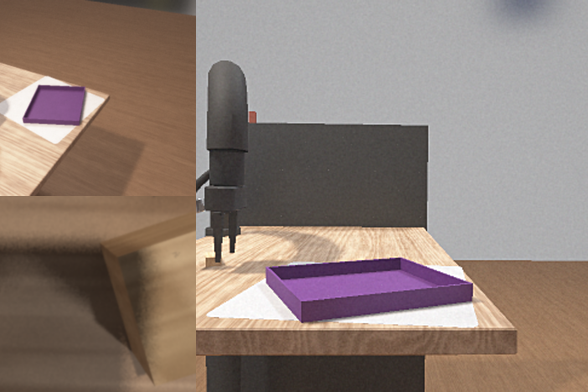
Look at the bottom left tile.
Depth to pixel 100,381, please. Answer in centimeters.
10.4 centimeters
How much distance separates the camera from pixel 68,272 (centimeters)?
9.5 centimeters
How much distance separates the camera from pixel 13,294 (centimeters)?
9.4 centimeters
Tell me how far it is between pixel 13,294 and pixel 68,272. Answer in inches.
0.5 inches
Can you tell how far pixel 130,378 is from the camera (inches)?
4.1 inches
